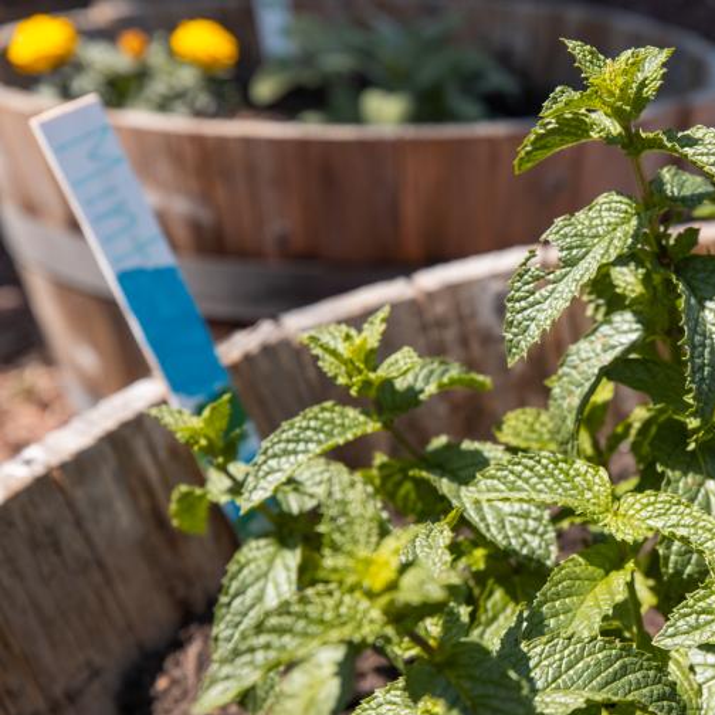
the blue plastic plant marker at pixel x=138, y=261 depth (from camera) = 55.1 cm
the blue plastic plant marker at pixel x=138, y=261 grip opening = 2.3 cm
